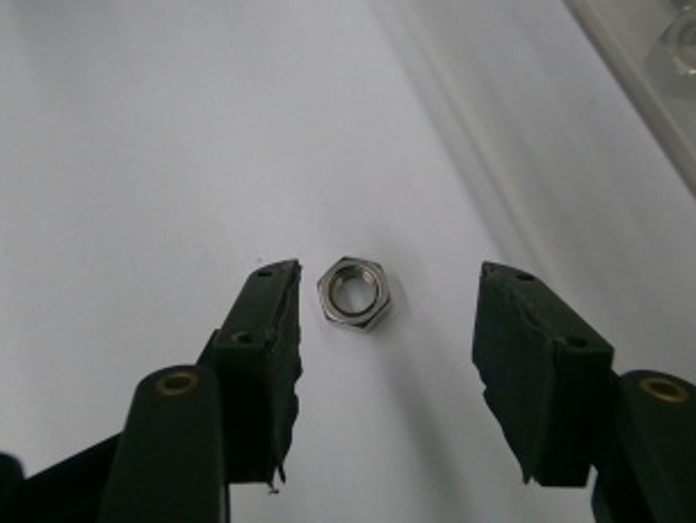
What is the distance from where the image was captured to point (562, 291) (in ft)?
0.52

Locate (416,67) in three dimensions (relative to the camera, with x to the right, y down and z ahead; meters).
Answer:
(0.025, -0.072, 0.185)

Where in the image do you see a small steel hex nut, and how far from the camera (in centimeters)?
(354, 293), 16.5 centimeters

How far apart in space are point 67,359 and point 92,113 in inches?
3.86

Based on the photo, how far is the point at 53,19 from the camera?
0.21 metres

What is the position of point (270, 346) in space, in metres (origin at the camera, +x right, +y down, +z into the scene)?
(-0.012, 0.013, 0.074)

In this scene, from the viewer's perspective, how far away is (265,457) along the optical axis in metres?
0.07

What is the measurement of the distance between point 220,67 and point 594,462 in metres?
0.18

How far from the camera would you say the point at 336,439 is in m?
0.15

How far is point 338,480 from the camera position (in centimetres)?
15.1

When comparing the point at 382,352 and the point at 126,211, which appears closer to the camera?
the point at 382,352

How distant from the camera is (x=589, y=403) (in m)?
0.07

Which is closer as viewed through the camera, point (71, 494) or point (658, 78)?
point (71, 494)

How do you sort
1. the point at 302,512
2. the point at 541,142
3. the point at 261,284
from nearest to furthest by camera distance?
1. the point at 261,284
2. the point at 302,512
3. the point at 541,142

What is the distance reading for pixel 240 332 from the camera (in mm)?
76

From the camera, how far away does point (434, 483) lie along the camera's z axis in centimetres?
14.8

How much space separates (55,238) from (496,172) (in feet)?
0.54

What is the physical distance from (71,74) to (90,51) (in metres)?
0.01
